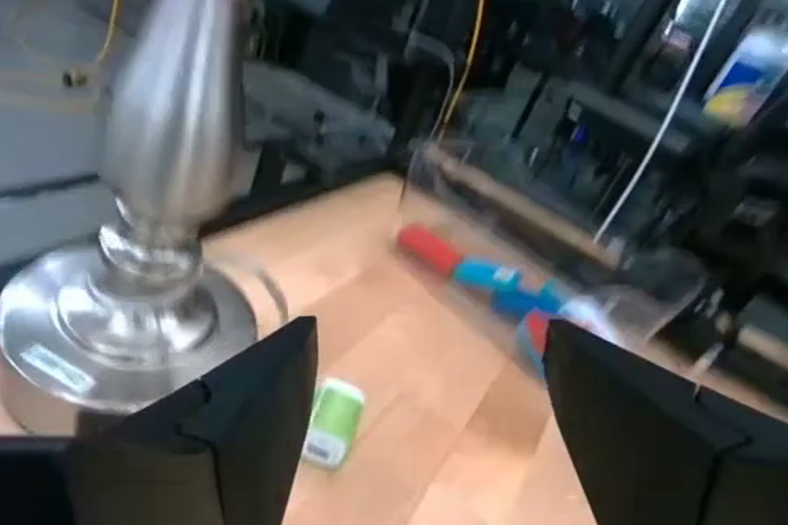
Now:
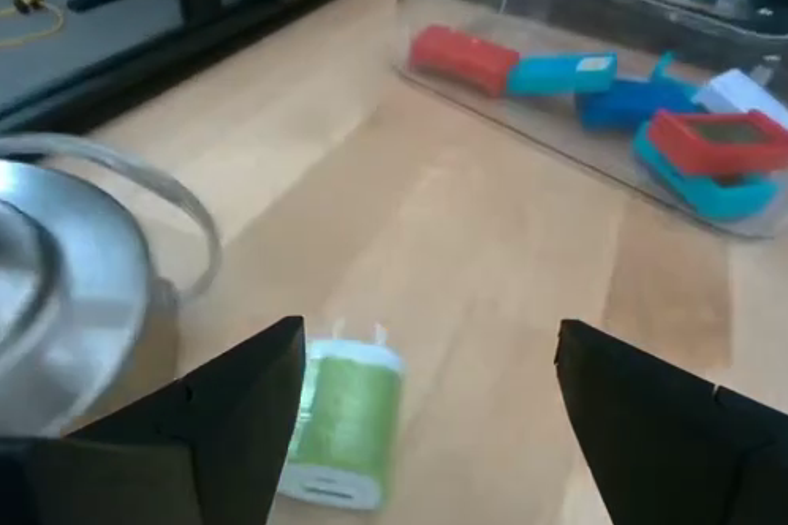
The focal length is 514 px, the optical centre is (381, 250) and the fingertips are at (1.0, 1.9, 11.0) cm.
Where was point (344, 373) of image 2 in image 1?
[337, 396]
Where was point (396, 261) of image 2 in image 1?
[367, 358]
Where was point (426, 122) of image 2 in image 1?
[397, 284]
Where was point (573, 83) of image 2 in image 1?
[491, 283]
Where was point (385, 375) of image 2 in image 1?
[354, 403]
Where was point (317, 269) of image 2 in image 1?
[323, 350]
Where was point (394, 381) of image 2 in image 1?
[359, 408]
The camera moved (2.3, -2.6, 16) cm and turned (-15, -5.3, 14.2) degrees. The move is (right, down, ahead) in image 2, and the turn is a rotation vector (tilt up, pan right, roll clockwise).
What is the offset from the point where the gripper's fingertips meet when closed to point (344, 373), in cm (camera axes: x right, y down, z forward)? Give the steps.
Match in image 1: (337, 396)
Lens distortion: small
Corrected for the turn = (337, 396) rotated by (15, 5.3, -14.2) degrees = (405, 259)
Shift in y = 259 - 373 = -114 px
Pixels from centre = 259 - 250 = 9 px
Depth = (focal length · move down - pixels from centre · move ahead) / shift = (514 · (-2.6) - 9 · 16) / (-114) = (-1336.4 - 144) / (-114) = -1480.4 / (-114) = 13.0 cm
Right of the camera = (x - centre x) · depth / focal length = (344 - 381) · 13.0 / 514 = -0.9 cm
Down from the camera = (y - centre y) · depth / focal length = (373 - 250) · 13.0 / 514 = 3.1 cm
Offset = (right, down, depth) - fingertips = (-0.9, 3.1, 13.0) - (1.0, 1.9, 11.0) = (-1.9, 1.2, 2.0) cm
If I closed now, would that point be between the fingertips? no
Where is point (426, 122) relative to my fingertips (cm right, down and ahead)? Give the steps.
Match in image 1: (397, 284)
Lens distortion: small
Corrected for the turn = (397, 284) rotated by (15, 5.3, -14.2) degrees = (436, 138)
Shift in y = 138 - 122 = 16 px
Pixels from centre = 138 - 250 = -112 px
Depth = (focal length · move down - pixels from centre · move ahead) / shift = (514 · (-2.6) - (-112) · 16) / 16 = (-1336.4 - (-1792)) / 16 = 455.6 / 16 = 28.5 cm
Right of the camera = (x - centre x) · depth / focal length = (426 - 381) · 28.5 / 514 = 2.5 cm
Down from the camera = (y - centre y) · depth / focal length = (122 - 250) · 28.5 / 514 = -7.1 cm
Offset = (right, down, depth) - fingertips = (2.5, -7.1, 28.5) - (1.0, 1.9, 11.0) = (1.5, -9.0, 17.5) cm
If I closed now, would that point be between the fingertips? no
